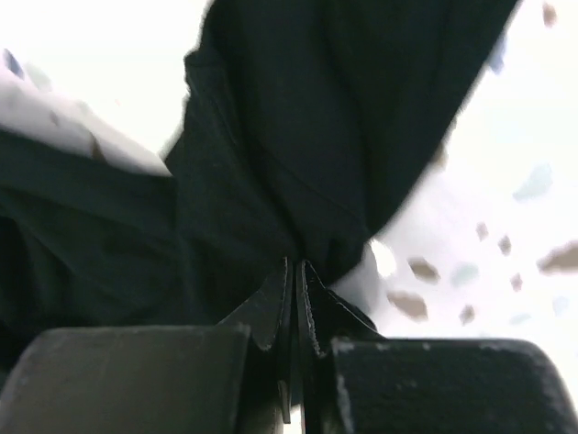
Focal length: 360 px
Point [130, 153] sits 17.5 centimetres from the camera.
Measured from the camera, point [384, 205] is 15.3 centimetres away.
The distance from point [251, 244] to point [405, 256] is 6.9 centimetres.
